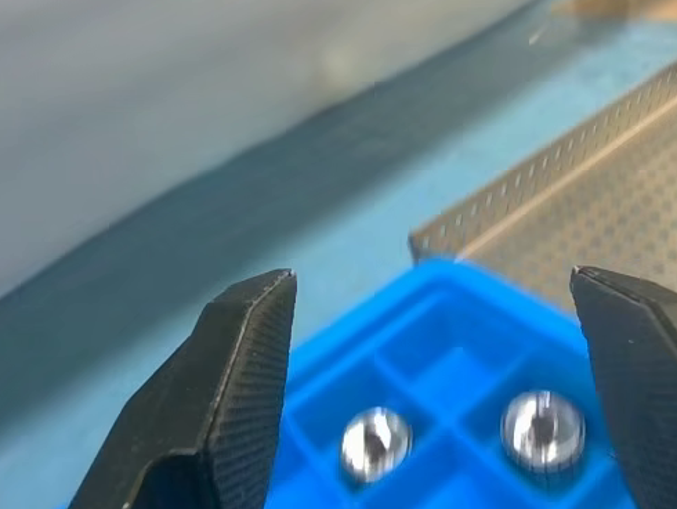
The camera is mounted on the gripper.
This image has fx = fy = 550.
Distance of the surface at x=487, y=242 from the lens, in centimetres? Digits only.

38.6

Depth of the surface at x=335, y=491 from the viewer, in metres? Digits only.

0.234

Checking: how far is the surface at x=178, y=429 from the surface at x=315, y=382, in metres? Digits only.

0.199

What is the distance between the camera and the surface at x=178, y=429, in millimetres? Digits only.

64

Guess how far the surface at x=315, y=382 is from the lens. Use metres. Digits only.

0.258

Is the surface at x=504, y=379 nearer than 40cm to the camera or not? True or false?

true

